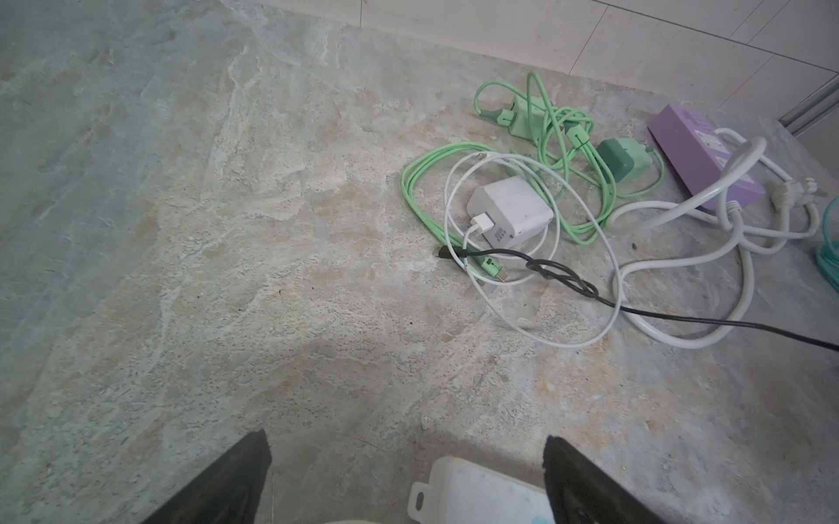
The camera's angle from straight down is 35°.
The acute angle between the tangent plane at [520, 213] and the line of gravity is 82°.
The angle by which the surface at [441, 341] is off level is 0°.
